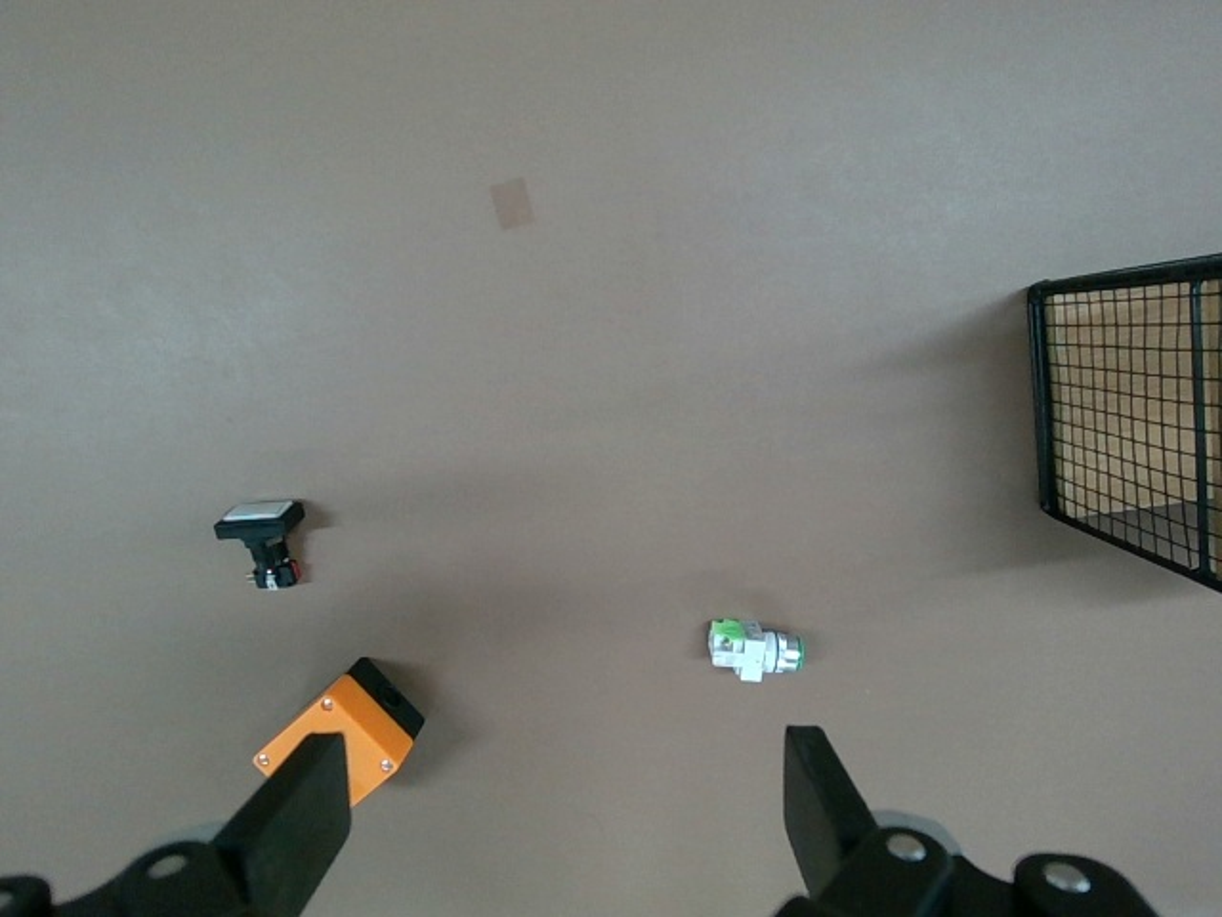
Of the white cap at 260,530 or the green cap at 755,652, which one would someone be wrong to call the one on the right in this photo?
the white cap
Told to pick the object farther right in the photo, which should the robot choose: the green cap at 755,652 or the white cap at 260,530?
the green cap
